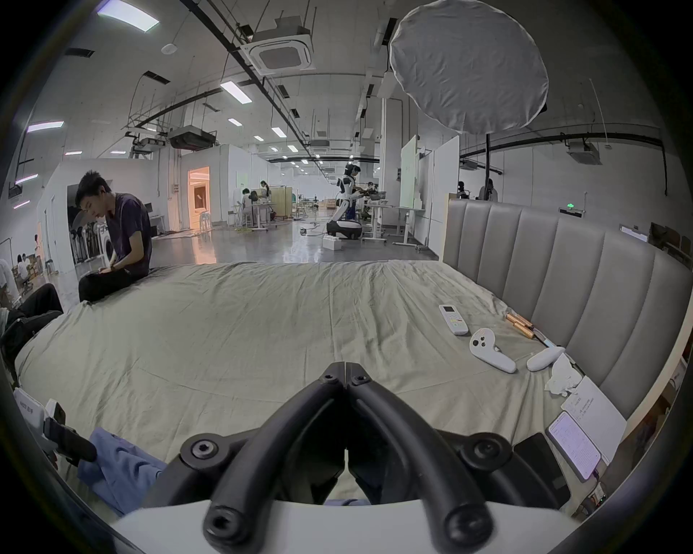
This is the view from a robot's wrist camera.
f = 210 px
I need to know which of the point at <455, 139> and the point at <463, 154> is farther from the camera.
point at <463, 154>
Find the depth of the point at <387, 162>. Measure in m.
5.1
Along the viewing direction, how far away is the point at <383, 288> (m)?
0.7
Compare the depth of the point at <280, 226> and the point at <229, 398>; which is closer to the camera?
point at <229, 398>
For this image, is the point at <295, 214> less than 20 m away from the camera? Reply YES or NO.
YES.
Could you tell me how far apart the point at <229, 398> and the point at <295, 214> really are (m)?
6.9
